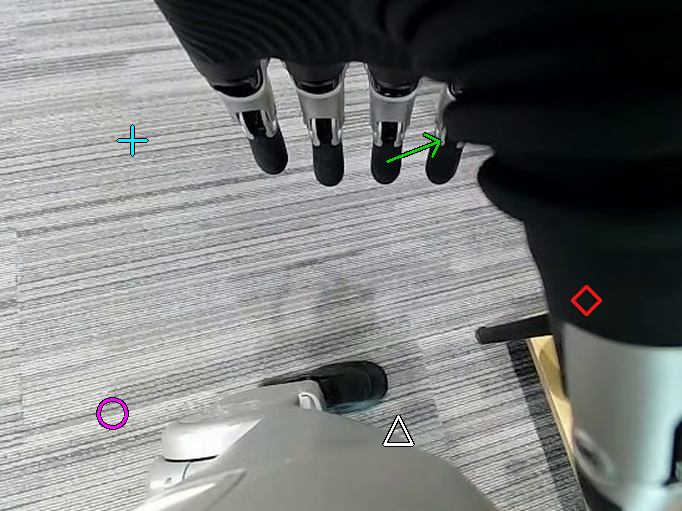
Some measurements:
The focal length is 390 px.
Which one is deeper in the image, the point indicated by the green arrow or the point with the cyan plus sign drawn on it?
the point with the cyan plus sign drawn on it
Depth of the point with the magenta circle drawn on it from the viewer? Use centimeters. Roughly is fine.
51 cm
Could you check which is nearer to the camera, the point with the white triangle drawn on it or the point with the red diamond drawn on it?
the point with the red diamond drawn on it
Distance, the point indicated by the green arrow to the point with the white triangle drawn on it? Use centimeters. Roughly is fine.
47 cm
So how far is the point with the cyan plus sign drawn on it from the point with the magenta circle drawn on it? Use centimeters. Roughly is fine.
39 cm
